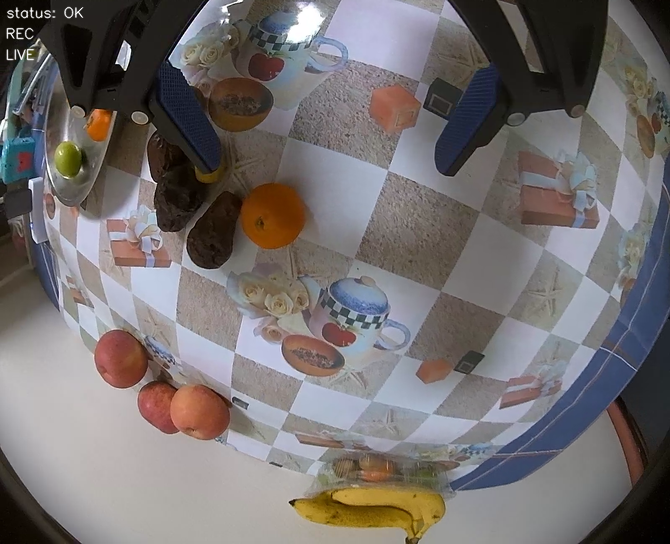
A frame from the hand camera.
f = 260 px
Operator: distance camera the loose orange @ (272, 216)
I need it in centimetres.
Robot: about 13.7 cm
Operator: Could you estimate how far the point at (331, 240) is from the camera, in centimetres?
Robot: about 16.7 cm
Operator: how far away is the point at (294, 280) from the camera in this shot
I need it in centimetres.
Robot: about 18.1 cm
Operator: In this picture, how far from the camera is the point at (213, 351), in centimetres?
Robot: about 21.2 cm
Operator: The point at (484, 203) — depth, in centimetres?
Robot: about 14.2 cm
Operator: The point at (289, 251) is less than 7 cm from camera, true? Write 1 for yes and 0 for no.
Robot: 0
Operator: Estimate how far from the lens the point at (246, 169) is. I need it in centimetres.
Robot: about 16.1 cm
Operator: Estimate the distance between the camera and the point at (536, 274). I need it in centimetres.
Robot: about 14.9 cm
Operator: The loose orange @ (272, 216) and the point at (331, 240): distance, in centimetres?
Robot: about 4.5 cm
